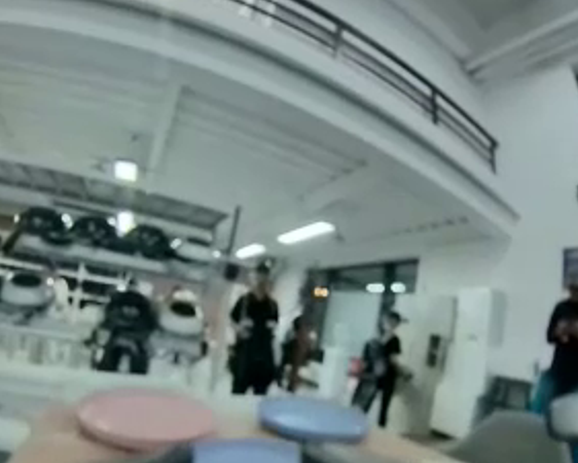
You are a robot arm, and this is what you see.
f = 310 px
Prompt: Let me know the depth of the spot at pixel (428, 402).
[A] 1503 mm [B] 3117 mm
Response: B

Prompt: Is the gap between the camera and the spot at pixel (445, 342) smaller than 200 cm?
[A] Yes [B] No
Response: B

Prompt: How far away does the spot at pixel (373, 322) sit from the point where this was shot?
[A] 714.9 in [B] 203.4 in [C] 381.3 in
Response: B

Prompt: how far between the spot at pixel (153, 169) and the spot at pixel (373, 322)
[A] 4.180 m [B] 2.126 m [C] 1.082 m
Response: A

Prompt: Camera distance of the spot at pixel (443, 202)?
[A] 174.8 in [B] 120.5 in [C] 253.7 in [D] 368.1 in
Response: B

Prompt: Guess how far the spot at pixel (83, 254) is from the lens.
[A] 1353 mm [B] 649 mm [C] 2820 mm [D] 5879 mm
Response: A

